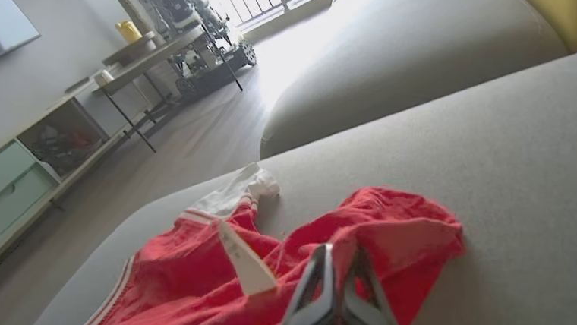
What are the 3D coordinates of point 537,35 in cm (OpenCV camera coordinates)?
(38.0, -19.6, 54.4)

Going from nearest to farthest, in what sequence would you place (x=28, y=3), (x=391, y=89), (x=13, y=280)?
1. (x=391, y=89)
2. (x=13, y=280)
3. (x=28, y=3)

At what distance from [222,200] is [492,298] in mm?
343

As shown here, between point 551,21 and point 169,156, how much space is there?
1883 mm

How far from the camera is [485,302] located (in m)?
0.207

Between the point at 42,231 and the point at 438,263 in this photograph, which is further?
the point at 42,231

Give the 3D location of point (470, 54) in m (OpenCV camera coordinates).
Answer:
(0.291, -0.174, 0.583)

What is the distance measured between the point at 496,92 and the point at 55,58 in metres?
2.809

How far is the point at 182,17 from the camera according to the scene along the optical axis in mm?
2690

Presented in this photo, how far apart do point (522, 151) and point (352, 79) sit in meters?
0.439

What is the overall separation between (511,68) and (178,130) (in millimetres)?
2158

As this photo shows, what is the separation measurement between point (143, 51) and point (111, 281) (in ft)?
8.446

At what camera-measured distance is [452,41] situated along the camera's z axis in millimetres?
618

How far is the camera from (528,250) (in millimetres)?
218

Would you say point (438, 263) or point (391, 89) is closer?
point (438, 263)

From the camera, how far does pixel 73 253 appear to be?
1753 mm

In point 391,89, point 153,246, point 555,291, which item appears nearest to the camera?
point 555,291

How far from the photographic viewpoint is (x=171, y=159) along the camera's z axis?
6.774ft

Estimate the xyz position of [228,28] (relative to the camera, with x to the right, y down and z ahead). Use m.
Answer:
(-0.423, -0.966, 2.867)

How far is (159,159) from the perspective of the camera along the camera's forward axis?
218.0 centimetres

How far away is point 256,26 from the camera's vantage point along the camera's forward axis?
346.2cm

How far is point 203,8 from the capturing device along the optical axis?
2.712 m

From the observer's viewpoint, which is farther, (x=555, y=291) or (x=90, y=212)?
(x=90, y=212)
